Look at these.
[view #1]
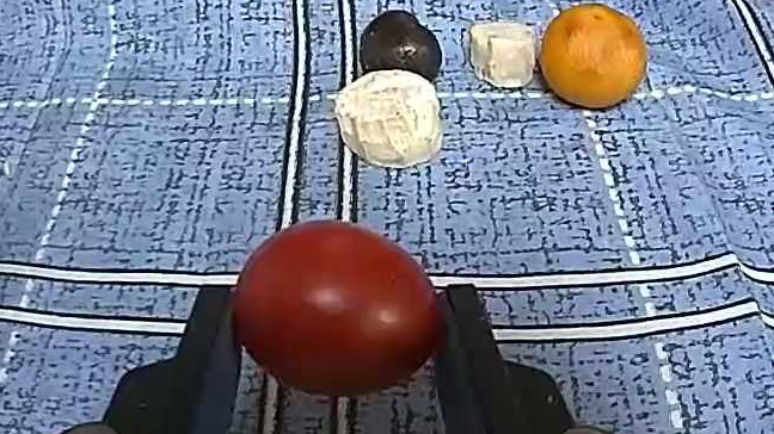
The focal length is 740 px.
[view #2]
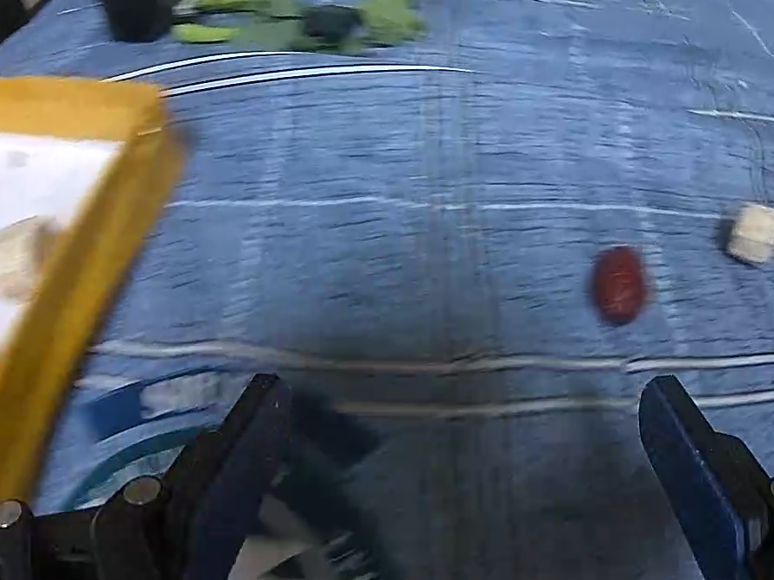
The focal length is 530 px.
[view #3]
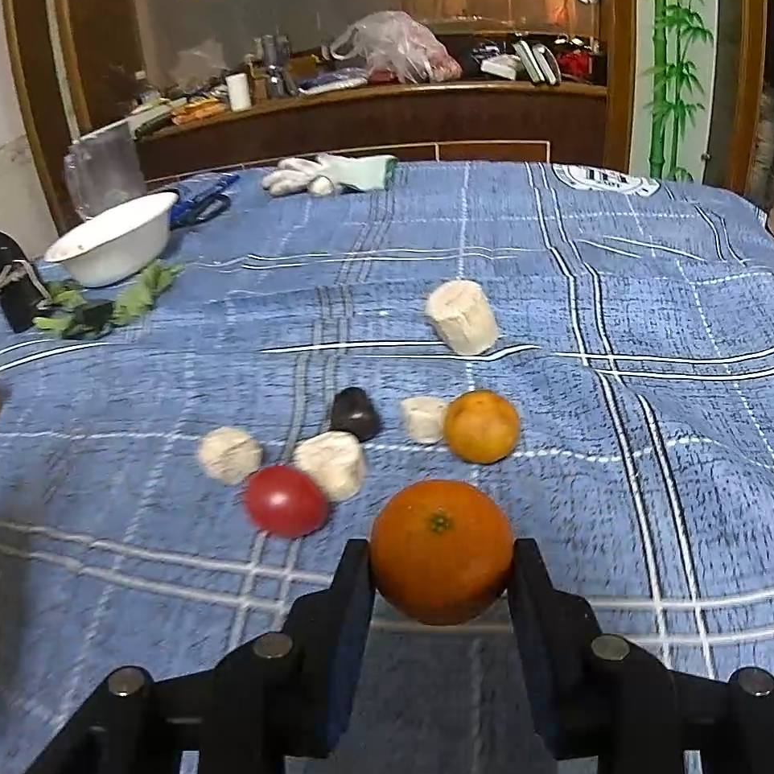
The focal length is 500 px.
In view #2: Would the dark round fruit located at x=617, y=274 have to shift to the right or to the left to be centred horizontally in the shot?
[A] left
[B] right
A

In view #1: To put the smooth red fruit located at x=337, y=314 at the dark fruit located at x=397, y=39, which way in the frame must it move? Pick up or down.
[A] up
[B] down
A

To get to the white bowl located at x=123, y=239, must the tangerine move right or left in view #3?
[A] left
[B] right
A

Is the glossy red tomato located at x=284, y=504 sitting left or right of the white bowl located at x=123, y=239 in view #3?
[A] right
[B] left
A

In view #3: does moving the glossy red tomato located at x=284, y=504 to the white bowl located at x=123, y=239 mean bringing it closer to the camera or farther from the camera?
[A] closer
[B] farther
B

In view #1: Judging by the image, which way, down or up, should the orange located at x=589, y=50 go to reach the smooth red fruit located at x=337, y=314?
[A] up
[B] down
B

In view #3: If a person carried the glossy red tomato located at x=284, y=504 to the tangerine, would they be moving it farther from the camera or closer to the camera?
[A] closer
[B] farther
A

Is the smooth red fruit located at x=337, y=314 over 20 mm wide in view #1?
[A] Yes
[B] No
A

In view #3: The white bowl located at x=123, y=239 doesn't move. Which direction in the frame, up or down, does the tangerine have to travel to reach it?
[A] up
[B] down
A

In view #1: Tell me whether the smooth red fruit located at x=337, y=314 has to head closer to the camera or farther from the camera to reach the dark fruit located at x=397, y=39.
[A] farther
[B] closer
A

